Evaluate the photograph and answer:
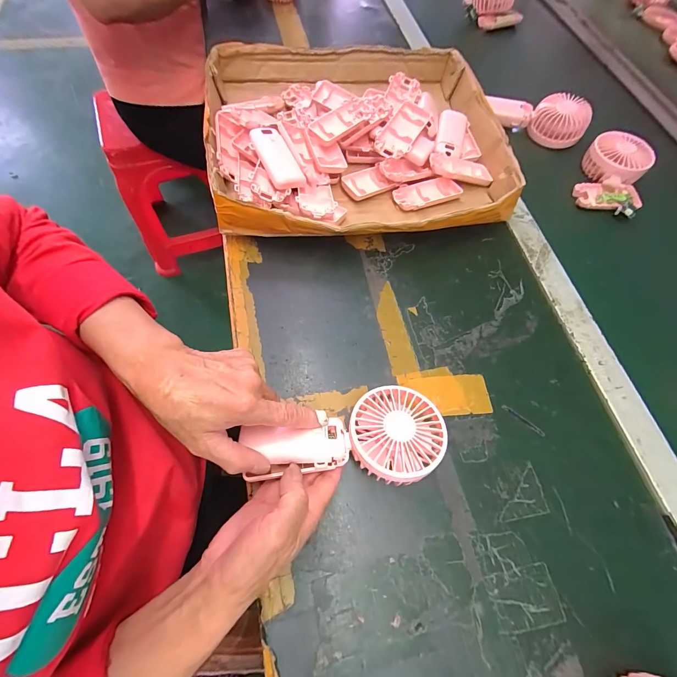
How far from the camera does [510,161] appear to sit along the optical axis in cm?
43.8

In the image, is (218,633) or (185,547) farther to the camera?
(185,547)

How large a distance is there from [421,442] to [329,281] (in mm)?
227

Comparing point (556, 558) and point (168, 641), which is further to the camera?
point (556, 558)

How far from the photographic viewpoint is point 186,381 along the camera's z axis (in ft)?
0.81

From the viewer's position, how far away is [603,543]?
315mm

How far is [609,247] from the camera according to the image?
1.574ft

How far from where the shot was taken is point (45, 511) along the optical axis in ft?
0.60

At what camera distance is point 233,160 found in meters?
0.45

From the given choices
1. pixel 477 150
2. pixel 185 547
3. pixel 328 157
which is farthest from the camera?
pixel 477 150

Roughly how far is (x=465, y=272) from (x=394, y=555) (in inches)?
13.42

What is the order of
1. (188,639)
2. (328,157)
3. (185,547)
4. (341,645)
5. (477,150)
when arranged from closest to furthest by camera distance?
(188,639) → (341,645) → (185,547) → (328,157) → (477,150)

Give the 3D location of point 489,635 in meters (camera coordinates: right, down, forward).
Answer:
(0.129, 0.254, 0.280)

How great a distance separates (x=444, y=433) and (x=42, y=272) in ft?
1.20

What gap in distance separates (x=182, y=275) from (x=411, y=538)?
3.811 ft

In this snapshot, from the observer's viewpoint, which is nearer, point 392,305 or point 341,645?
point 341,645

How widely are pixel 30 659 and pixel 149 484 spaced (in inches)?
5.13

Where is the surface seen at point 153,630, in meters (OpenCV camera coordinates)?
(-0.130, 0.205, 0.230)

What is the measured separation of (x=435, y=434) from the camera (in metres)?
0.30

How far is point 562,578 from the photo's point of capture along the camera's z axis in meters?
0.30

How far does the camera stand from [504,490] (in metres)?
0.33

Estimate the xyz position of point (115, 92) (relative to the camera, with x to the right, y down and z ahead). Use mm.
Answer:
(-475, -525, 699)

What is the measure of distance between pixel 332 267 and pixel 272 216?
97 mm
